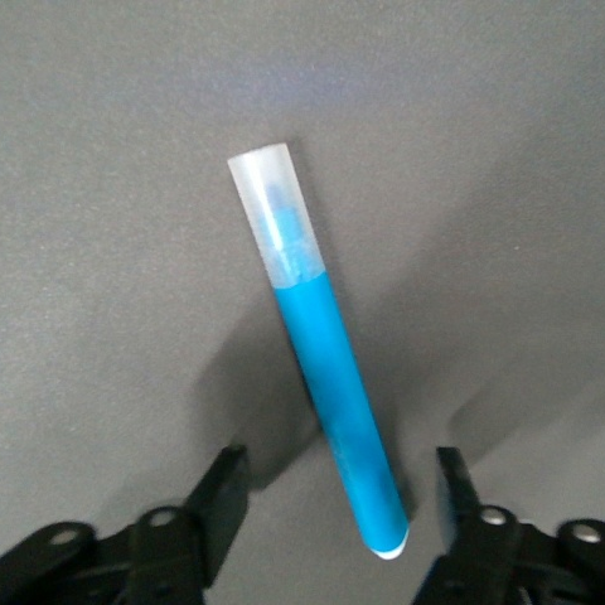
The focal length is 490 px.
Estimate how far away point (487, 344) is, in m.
0.154
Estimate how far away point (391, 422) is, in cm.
15.7
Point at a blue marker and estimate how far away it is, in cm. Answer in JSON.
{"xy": [265, 177], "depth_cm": 12.4}
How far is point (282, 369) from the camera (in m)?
0.146
